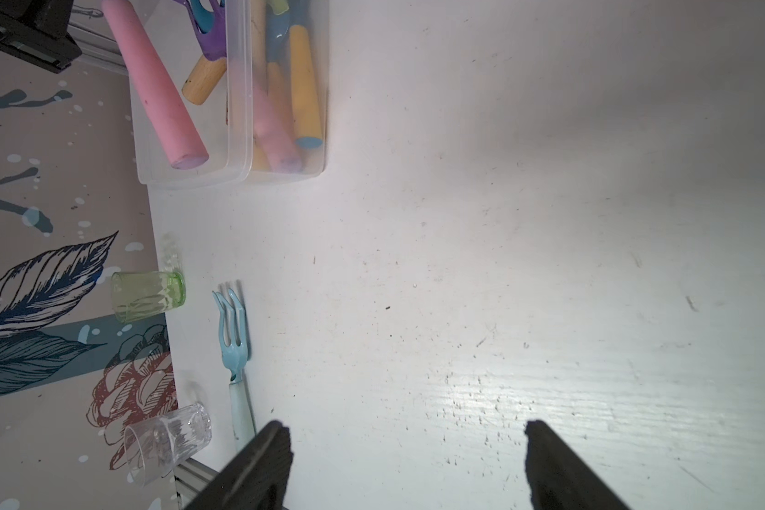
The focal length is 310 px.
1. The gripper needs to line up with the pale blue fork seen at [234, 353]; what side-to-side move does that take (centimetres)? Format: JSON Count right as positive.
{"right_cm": -22.6}
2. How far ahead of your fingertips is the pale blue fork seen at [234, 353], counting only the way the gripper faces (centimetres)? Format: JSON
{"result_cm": 25.6}
